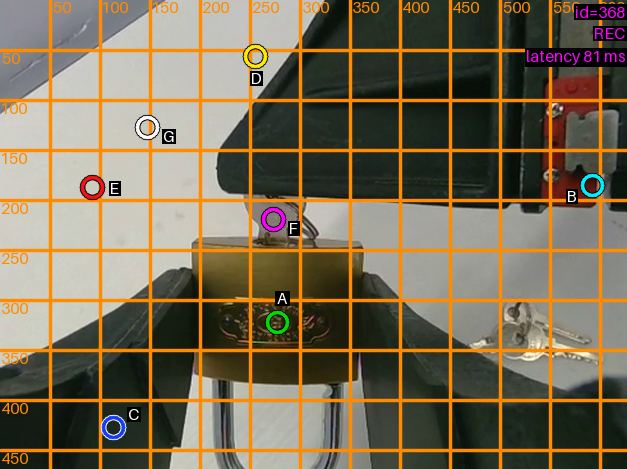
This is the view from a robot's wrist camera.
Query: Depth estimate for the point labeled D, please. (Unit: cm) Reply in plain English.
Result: I'd say 45 cm.
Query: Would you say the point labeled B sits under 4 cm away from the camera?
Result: no
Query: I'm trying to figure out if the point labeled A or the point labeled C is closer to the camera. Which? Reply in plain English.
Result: The point labeled C is nearer the lens.
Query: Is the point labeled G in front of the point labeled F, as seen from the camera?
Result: no
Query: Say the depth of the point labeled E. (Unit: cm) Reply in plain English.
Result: It's about 40 cm away.
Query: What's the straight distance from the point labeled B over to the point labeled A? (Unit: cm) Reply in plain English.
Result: Around 8 cm.
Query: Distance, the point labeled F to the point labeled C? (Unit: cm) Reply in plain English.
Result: Around 7 cm.
